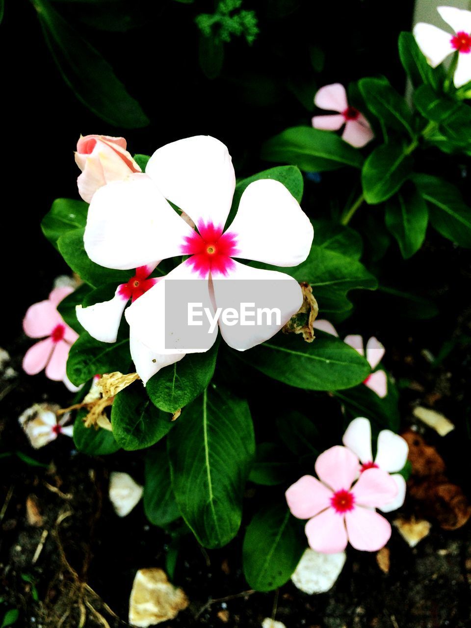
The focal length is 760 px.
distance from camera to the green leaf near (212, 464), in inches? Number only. 8.8
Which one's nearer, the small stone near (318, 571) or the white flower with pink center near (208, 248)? white flower with pink center
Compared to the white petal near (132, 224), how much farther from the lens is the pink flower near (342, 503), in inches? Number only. 2.8
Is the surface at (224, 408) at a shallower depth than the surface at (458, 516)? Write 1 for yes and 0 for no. 1
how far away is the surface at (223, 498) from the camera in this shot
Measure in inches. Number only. 8.8
